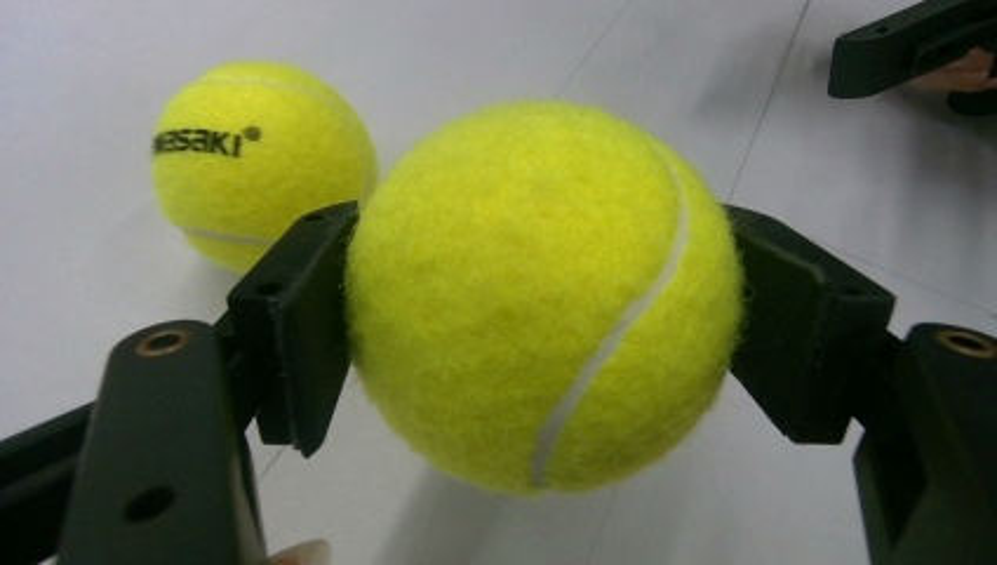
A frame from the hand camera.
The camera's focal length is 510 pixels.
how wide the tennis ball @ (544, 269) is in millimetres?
about 65 mm
